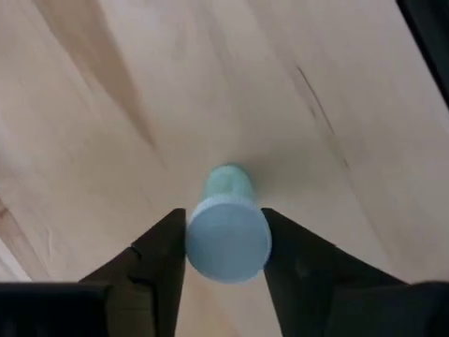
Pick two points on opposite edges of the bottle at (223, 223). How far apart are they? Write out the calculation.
Physical size ≈ 2.3 cm
Edge pixels: (188, 223), (267, 223)
Size in pixels = 267 - 188 = 79 px
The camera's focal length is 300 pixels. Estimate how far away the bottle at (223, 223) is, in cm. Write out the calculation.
Depth = focal length · physical size / size in pixels = 300 · 2.3 / 79 = 8.7 cm
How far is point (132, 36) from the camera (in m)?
0.152
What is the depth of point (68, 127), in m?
0.165
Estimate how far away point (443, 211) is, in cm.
16.2
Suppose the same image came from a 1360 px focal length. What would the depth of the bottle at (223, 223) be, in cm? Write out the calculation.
Depth = focal length · physical size / size in pixels = 1360 · 2.3 / 79 = 39.6 cm
